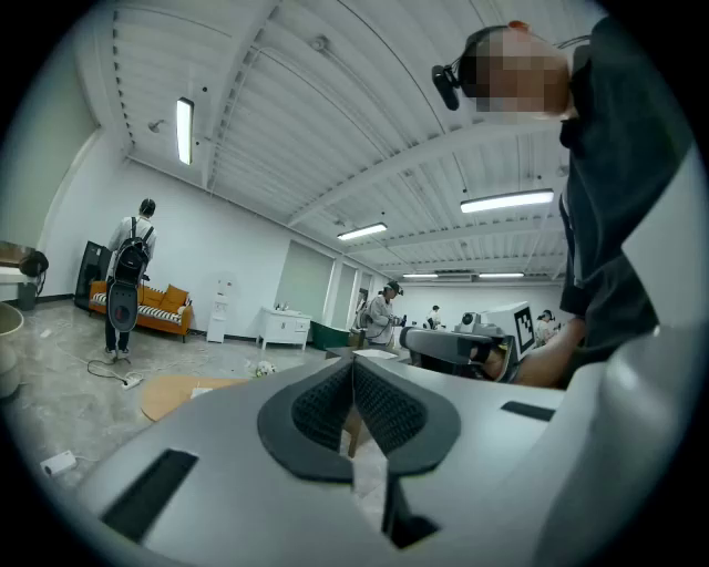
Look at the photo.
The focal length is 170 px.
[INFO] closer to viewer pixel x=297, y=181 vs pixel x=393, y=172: pixel x=393, y=172
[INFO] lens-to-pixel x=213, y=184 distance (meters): 2.41
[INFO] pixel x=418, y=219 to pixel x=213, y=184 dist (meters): 4.04
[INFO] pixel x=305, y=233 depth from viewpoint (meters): 4.04
